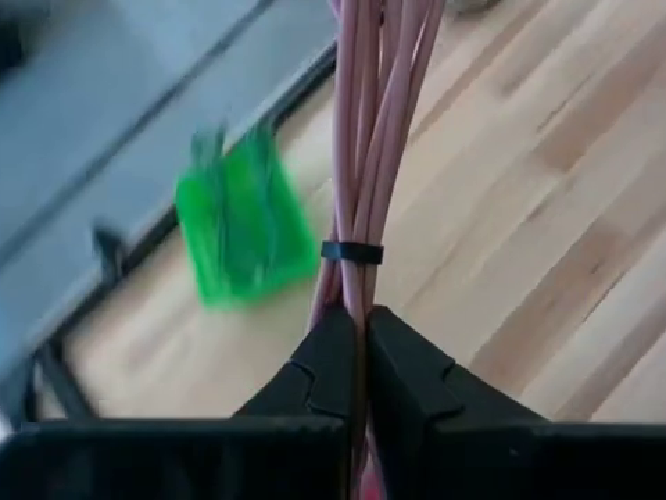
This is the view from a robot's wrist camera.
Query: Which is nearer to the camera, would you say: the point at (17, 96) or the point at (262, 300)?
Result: The point at (262, 300).
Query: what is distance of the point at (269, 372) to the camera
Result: 0.416 m.
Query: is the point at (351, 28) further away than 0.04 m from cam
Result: Yes.
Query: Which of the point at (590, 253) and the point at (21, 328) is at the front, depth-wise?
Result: The point at (590, 253).
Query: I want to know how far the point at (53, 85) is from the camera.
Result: 2.148 m.
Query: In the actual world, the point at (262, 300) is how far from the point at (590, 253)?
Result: 0.297 m.
